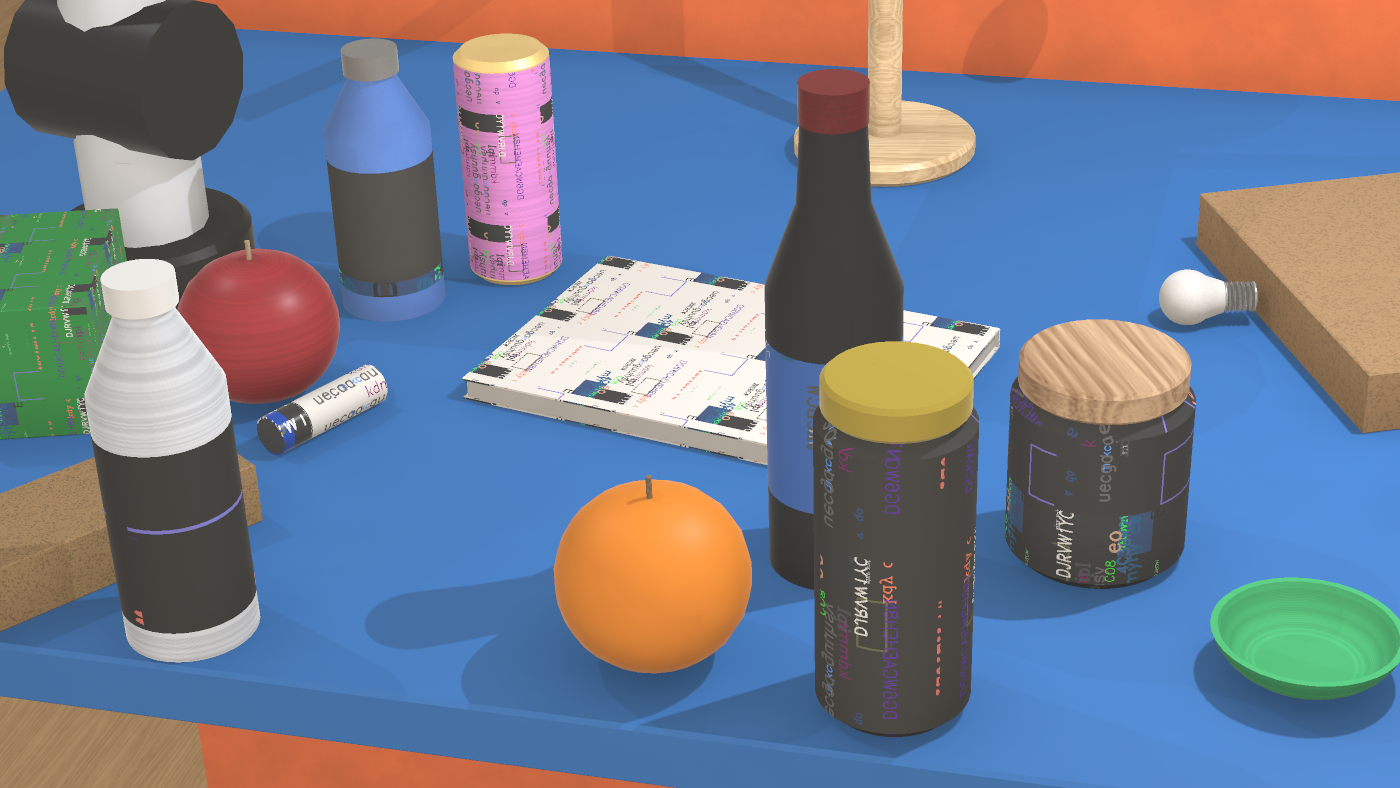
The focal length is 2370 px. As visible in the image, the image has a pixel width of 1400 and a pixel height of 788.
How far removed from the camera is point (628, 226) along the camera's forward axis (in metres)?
1.409

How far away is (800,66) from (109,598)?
72.8 cm

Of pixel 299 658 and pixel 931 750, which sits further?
pixel 299 658

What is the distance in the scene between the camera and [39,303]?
46.22 inches

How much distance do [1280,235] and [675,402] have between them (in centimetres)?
35.6

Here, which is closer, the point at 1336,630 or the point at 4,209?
the point at 1336,630

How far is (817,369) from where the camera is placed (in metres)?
1.005

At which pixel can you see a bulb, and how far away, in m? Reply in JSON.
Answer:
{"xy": [1203, 297], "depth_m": 1.257}

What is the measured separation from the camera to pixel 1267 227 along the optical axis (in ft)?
4.272

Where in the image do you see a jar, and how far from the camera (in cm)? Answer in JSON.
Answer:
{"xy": [1099, 453], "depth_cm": 101.4}

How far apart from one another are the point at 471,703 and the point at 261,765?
1.141 metres

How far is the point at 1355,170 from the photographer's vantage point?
4.755 ft

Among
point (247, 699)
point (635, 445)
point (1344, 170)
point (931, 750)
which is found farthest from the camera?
point (1344, 170)

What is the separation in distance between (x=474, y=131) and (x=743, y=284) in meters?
0.170

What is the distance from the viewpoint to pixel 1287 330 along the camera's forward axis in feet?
4.082

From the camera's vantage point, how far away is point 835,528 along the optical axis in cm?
92.2

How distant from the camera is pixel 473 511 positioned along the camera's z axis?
1.128m

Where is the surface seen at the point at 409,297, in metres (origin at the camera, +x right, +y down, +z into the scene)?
(-0.160, -0.053, 1.304)

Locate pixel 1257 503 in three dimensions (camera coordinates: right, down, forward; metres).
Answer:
(0.262, 0.052, 1.113)
